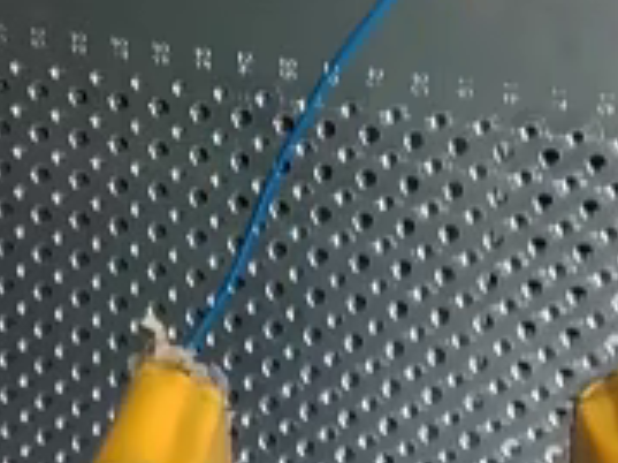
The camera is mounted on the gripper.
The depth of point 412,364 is forty-nine centimetres.
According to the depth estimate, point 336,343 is forty-nine centimetres from the camera.
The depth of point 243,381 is fifty-one centimetres.
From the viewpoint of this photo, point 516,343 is forty-seven centimetres away.
